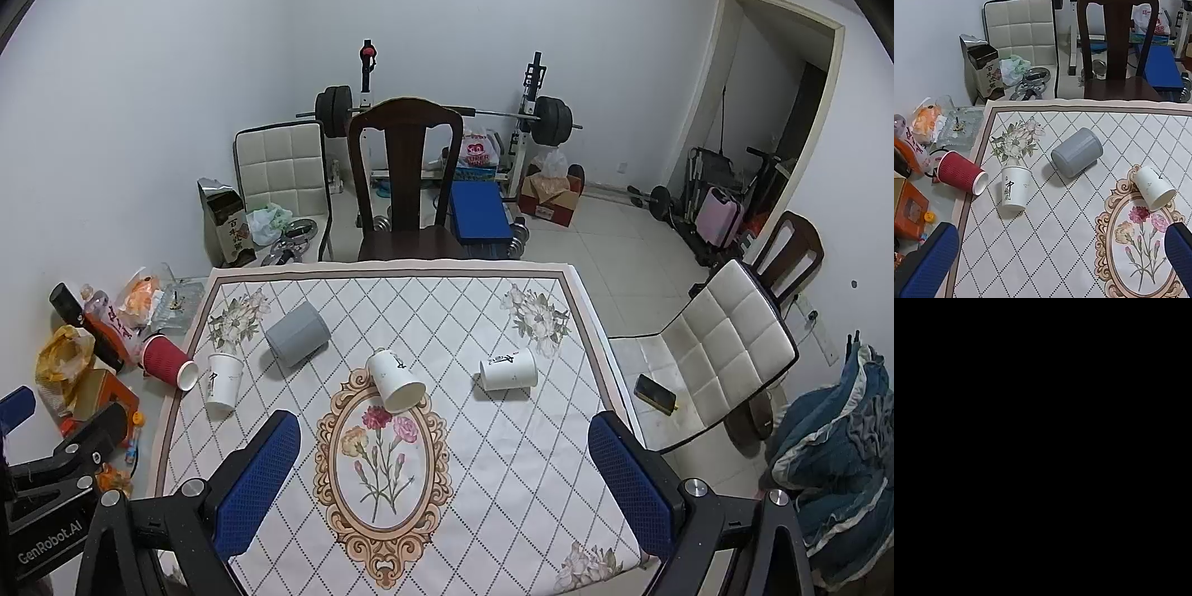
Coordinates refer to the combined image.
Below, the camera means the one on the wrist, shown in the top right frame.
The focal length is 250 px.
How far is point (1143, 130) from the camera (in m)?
0.676
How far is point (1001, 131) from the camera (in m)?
0.704
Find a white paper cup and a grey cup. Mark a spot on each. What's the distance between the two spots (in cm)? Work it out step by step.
White paper cup: pixel (1154, 187), depth ≈ 50.0 cm
Grey cup: pixel (1077, 152), depth ≈ 55.6 cm
Offset in the image plane ≈ 17.9 cm
Depth offset = 55.6 - 50.0 = 5.6 cm
Straight-line distance = √(offset in the image plane² + depth offset²) = √(17.9² + 5.6²) = 18.8 cm
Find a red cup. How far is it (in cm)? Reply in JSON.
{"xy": [961, 172], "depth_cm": 54.6}
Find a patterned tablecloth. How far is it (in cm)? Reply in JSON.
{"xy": [1059, 262], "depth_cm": 47.9}
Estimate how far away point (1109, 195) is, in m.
0.565
